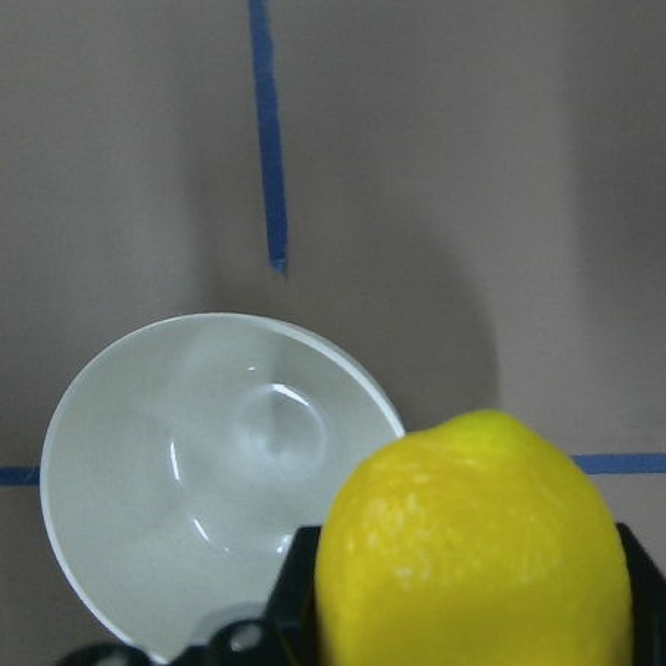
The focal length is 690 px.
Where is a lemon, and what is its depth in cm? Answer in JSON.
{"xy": [470, 548], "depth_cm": 12.2}
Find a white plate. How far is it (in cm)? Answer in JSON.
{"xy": [211, 433], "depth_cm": 34.0}
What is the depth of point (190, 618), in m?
0.300
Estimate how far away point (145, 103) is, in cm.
31.3
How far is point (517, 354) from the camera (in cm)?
31.8
